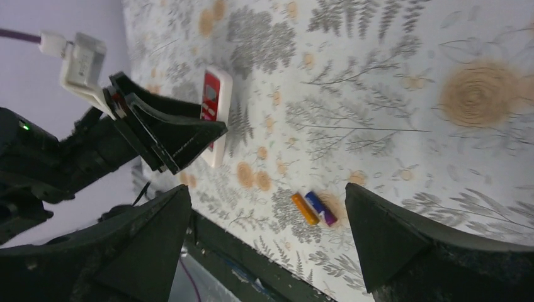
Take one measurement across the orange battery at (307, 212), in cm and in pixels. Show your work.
Real size ≈ 4.2 cm
Edge pixels: (294, 195), (316, 224)
Apparent size = √((316 − 294)² + (224 − 195)²) = 36 px
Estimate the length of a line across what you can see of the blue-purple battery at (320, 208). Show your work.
Real size ≈ 4.4 cm
Edge pixels: (307, 193), (333, 223)
Apparent size = √((333 − 307)² + (223 − 193)²) = 40 px
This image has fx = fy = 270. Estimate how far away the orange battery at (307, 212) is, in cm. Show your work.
Distance from the camera = focal length × real size / apparent size = 270 × 4.2 / 36 = 31.5 cm
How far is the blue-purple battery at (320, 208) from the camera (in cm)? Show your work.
Distance from the camera = focal length × real size / apparent size = 270 × 4.4 / 40 = 29.7 cm
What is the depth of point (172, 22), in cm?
48.6
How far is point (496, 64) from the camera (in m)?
0.177
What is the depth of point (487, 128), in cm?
18.6
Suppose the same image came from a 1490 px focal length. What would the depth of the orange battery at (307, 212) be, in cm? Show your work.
Distance from the camera = focal length × real size / apparent size = 1490 × 4.2 / 36 = 173.8 cm
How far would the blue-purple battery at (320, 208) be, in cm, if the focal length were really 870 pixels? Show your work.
Distance from the camera = focal length × real size / apparent size = 870 × 4.4 / 40 = 95.7 cm
